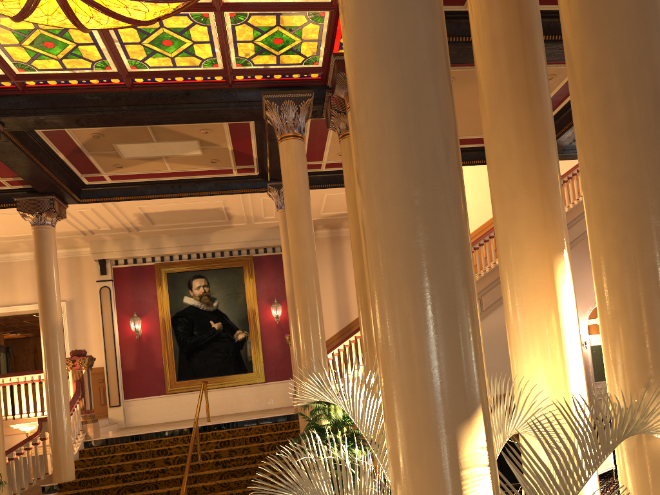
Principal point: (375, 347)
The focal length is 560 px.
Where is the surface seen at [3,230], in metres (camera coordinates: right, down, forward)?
(-8.32, -2.61, 12.52)

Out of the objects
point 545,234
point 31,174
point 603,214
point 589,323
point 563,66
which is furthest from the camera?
point 589,323

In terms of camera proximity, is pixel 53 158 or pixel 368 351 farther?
pixel 53 158

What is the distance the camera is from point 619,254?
6.25ft

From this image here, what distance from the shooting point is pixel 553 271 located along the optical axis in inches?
105

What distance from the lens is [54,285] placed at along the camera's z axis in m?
9.78

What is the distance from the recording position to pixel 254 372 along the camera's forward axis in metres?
15.0

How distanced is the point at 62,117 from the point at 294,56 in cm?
309

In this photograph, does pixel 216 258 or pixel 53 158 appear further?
pixel 216 258

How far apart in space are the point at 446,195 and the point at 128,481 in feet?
31.2

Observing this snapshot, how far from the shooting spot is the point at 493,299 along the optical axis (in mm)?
12522

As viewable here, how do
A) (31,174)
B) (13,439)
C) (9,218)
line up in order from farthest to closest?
(9,218) → (13,439) → (31,174)

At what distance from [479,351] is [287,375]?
1368 cm

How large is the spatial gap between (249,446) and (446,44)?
9278 millimetres

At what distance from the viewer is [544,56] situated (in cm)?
278

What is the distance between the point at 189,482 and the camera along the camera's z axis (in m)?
9.56

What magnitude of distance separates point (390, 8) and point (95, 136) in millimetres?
8294

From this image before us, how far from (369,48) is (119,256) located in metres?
14.2

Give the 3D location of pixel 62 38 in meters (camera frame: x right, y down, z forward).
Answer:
(-3.45, -3.37, 6.11)

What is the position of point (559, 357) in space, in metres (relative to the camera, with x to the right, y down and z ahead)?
(0.87, 0.05, 2.64)

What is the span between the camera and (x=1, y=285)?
1432 centimetres

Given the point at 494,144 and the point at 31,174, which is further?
the point at 31,174

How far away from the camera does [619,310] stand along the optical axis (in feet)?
6.29
